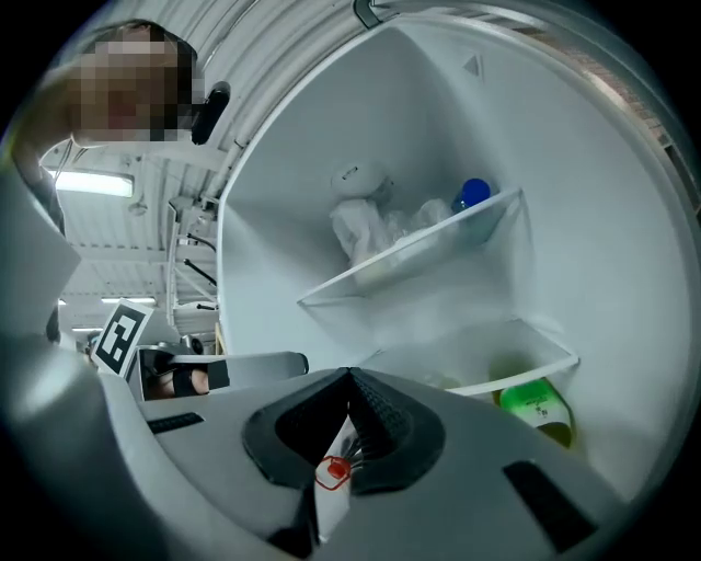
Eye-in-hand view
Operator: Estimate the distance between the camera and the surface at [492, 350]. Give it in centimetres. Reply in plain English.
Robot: The surface at [492, 350] sits 33.7 cm from the camera.
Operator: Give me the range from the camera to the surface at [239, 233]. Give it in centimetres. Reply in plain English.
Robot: In camera coordinates, the surface at [239, 233] has a depth of 28.8 cm.
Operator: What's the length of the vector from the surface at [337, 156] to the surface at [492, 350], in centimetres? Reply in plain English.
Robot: The actual distance between the surface at [337, 156] and the surface at [492, 350] is close to 57.7 cm.
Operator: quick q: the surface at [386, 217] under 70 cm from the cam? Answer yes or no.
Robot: yes
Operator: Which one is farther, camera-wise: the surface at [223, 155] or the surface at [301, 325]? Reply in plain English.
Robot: From the camera's viewpoint, the farther of the surface at [223, 155] and the surface at [301, 325] is the surface at [223, 155].
